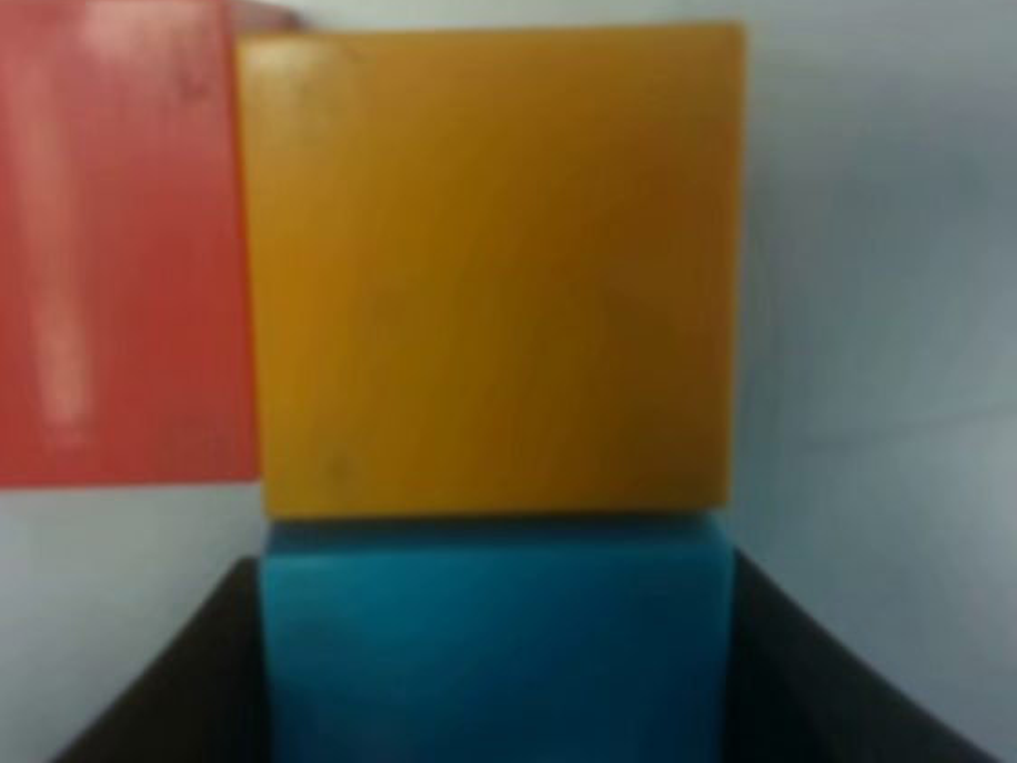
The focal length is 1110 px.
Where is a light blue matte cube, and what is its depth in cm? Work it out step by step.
Pixel: (490, 647)
Opposite edges: (264, 639), (728, 639)
Size in pixels = 728 − 264 = 464 px
Actual size ≈ 4.0 cm
Distance from the camera = focal length × actual size / size in pixels = 1110 × 4.0 / 464 = 9.6 cm
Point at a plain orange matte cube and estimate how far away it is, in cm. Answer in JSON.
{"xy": [490, 261], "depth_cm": 9.7}
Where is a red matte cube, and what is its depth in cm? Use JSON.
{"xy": [44, 235], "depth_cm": 9.8}
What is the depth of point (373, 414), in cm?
10.0
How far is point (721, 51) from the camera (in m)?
0.093
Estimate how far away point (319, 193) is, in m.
0.096
